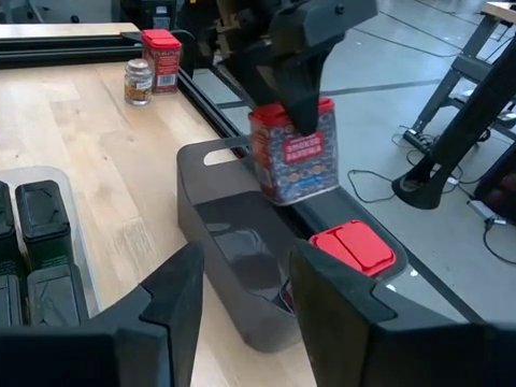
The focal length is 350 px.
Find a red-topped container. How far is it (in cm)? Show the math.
Location: (160, 43)
Edges: (161, 29), (161, 92)
Size in the image = 92 − 29 = 63 px
Actual size ≈ 9.7 cm
Distance = focal length × actual size / size in the image = 350 × 9.7 / 63 = 53.9 cm
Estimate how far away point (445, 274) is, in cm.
156.7
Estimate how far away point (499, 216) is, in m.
1.935
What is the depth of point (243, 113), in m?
2.329
